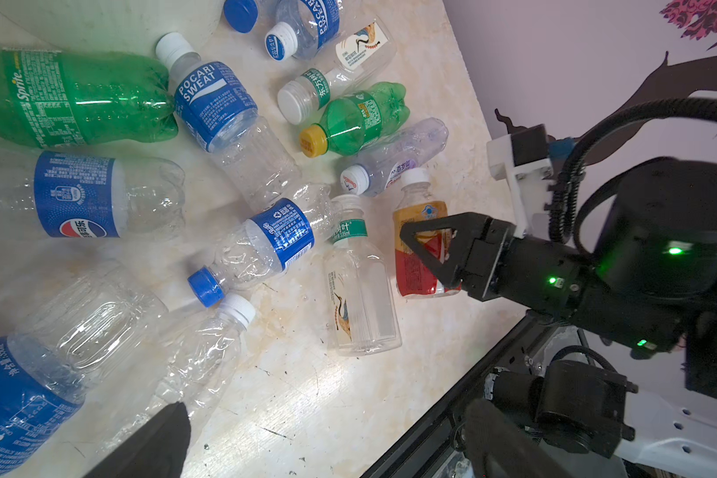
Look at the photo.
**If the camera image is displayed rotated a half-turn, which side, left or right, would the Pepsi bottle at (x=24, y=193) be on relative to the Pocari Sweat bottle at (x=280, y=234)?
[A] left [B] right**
[B] right

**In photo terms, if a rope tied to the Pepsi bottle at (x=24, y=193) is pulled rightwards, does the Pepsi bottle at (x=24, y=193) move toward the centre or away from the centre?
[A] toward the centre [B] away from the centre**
[A] toward the centre

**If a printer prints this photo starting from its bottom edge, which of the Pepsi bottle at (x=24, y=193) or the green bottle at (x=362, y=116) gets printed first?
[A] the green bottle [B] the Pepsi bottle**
[B] the Pepsi bottle

